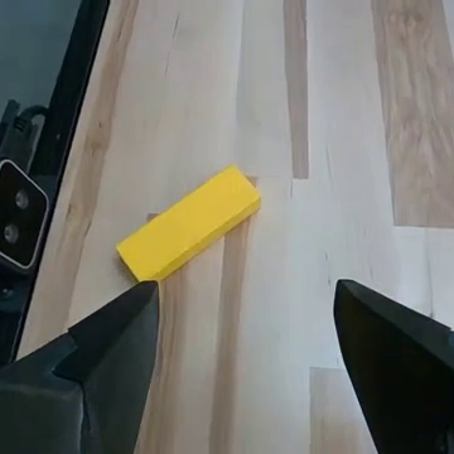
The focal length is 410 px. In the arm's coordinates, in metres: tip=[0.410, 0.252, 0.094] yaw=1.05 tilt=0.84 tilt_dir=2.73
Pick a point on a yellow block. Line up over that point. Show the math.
Yellow block: at (189, 226)
Going straight down, the gripper lands at: (251, 358)
Gap right in the picture ≈ -0.028 m
Gap up in the picture ≈ 0.060 m
Picture right, in the arm's axes = (cos(yaw), sin(yaw)) = (cos(1.05), sin(1.05)) = (0.498, 0.867)
Picture up, in the arm's axes = (-sin(yaw), cos(yaw)) = (-0.867, 0.498)
Move = gap right · picture right + gap up · picture up = -0.028 · (0.498, 0.867) + 0.060 · (-0.867, 0.498) = (-0.066, 0.006) m
New position = tip + move = (0.410, 0.252) + (-0.066, 0.006) = (0.344, 0.258) m
Distance to move = √((-0.066)² + 0.006²) = 0.066 m
Lined up to begin with (within 0.02 m)? 0.066 ≥ 0.02, so no
